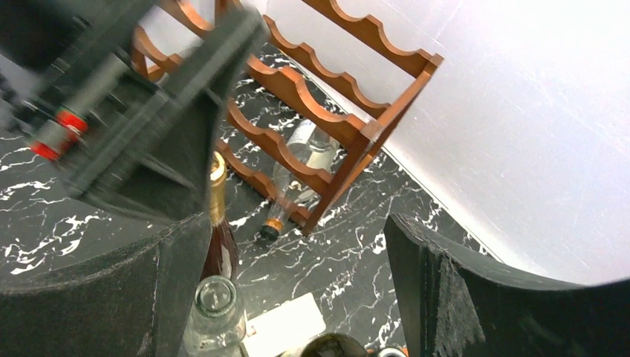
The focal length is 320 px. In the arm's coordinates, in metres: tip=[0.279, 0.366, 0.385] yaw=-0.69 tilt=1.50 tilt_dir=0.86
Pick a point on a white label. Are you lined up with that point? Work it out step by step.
White label: pixel (304, 129)
Going straight down, the gripper lands at: (244, 343)
Offset right in the image ≈ 0.066 m
Offset up in the image ≈ 0.340 m
Image right, in the arm's axes = (cos(yaw), sin(yaw)) = (cos(-0.69), sin(-0.69)) = (0.771, -0.637)
Image up, in the arm's axes = (-sin(yaw), cos(yaw)) = (0.637, 0.771)
Move = offset right * image right + offset up * image up = 0.066 * (0.771, -0.637) + 0.340 * (0.637, 0.771) = (0.267, 0.220) m
New position = tip + move = (0.279, 0.366) + (0.267, 0.220) = (0.546, 0.586) m
Distance to move = sqrt(0.267^2 + 0.220^2) = 0.346 m
Lined up (within 0.02 m)? 0.346 >= 0.02, so no
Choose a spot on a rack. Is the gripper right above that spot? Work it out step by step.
Rack: pixel (362, 137)
Going straight down, the gripper lands at: (244, 343)
Offset right in the image ≈ 0.089 m
Offset up in the image ≈ 0.166 m
Image right, in the arm's axes = (cos(yaw), sin(yaw)) = (cos(-0.69), sin(-0.69)) = (0.771, -0.637)
Image up, in the arm's axes = (-sin(yaw), cos(yaw)) = (0.637, 0.771)
Move = offset right * image right + offset up * image up = 0.089 * (0.771, -0.637) + 0.166 * (0.637, 0.771) = (0.174, 0.071) m
New position = tip + move = (0.279, 0.366) + (0.174, 0.071) = (0.453, 0.437) m
Distance to move = sqrt(0.174^2 + 0.071^2) = 0.188 m
Lined up (within 0.02 m)? 0.188 >= 0.02, so no
